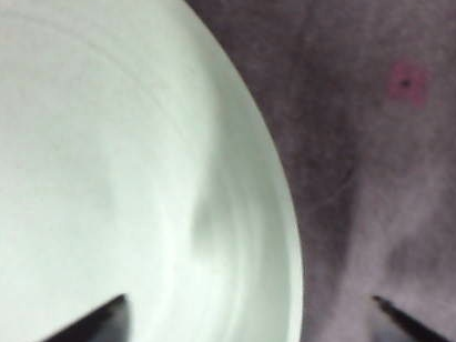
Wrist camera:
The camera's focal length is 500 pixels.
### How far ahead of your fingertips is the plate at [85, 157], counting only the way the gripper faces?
4.5cm

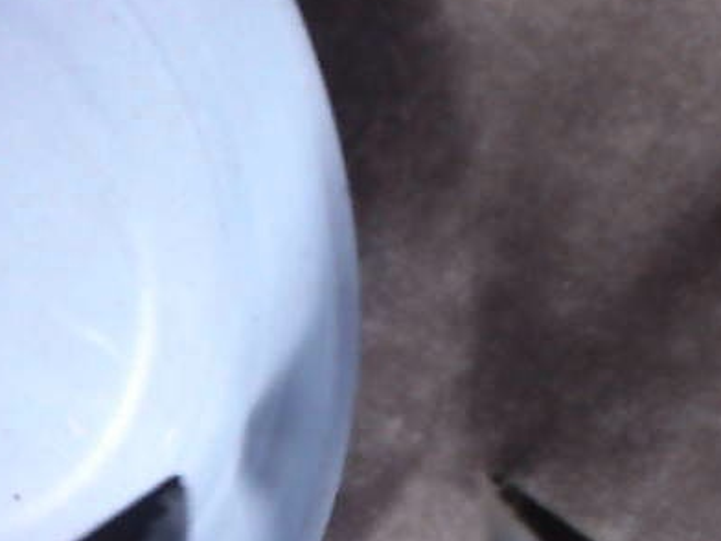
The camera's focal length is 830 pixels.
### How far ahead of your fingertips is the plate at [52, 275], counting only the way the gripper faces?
3.4cm

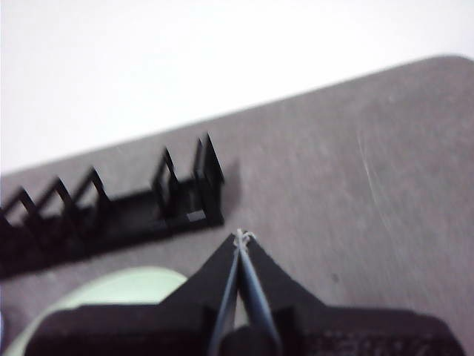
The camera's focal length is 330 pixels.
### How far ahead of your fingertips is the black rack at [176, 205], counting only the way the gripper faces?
30.9cm

